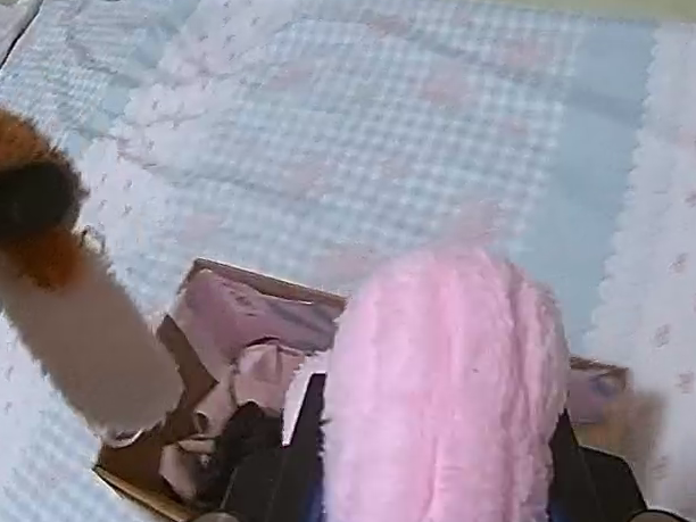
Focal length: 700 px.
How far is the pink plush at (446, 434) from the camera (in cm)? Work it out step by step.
Actual size ≈ 3.3 cm
Edges: (324, 418), (549, 448)
Apparent size = √((549 − 324)² + (448 − 418)²) = 227 px
Distance from the camera = focal length × actual size / apparent size = 700 × 3.3 / 227 = 10.2 cm
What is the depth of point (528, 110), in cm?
60.8
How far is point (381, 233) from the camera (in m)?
0.57
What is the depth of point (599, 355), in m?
0.46
